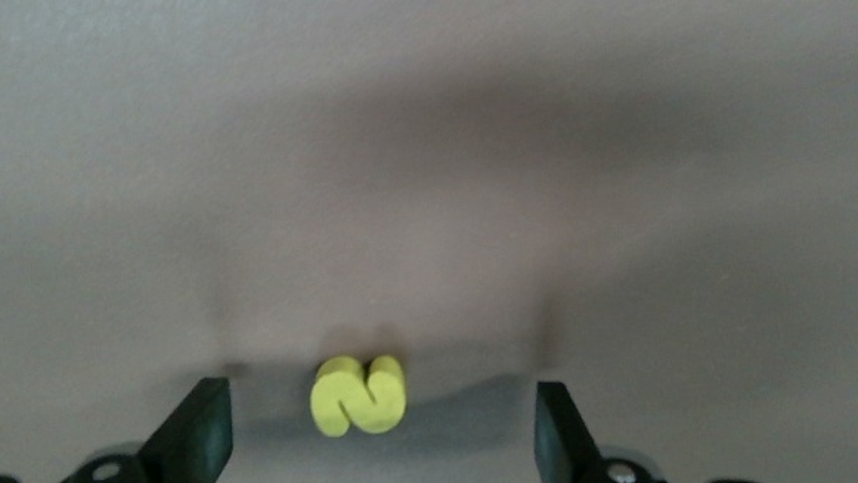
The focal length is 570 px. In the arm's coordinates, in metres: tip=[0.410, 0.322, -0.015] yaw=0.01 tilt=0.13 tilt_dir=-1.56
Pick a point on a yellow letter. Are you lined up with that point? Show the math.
Yellow letter: pixel (341, 399)
Going straight down, the gripper lands at: (388, 399)
Offset right in the picture: about -0.011 m
Offset up in the picture: about 0.009 m
Picture right, in the arm's axes = (cos(yaw), sin(yaw)) = (cos(0.01), sin(0.01)) = (1.000, 0.010)
Picture up, in the arm's axes = (-sin(yaw), cos(yaw)) = (-0.010, 1.000)
Move = offset right * picture right + offset up * picture up = -0.011 * (1.000, 0.010) + 0.009 * (-0.010, 1.000) = (-0.011, 0.009) m
Target = tip + move = (0.410, 0.322) + (-0.011, 0.009) = (0.399, 0.331) m
Length of the move = sqrt((-0.011)^2 + 0.009^2) = 0.014 m
Lined up (within 0.02 m)? 0.014 < 0.02, so yes
